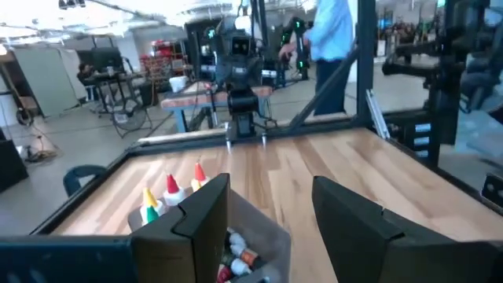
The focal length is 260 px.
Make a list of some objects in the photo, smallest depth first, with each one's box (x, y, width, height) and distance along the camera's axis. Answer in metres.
1. gray plastic bin: [128, 189, 163, 94], 0.311 m
2. small paint bottle: [229, 259, 23, 17], 0.312 m
3. small paint bottle: [230, 244, 36, 26], 0.318 m
4. small paint bottle: [163, 175, 24, 31], 0.338 m
5. wooden workbench: [54, 130, 449, 153], 0.535 m
6. black chair: [63, 165, 43, 32], 0.630 m
7. wooden workbench: [161, 82, 112, 51], 1.890 m
8. black monitor: [91, 47, 33, 25], 4.311 m

